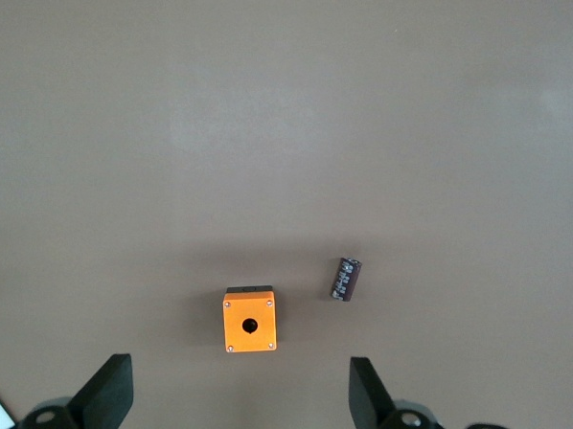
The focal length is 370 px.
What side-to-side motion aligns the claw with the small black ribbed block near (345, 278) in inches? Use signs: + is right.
5.0
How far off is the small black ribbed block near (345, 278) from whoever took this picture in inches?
21.7
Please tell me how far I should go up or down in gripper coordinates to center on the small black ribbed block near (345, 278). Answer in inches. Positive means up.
-2.2
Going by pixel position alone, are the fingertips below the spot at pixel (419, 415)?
no
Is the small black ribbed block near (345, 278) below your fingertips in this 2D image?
no
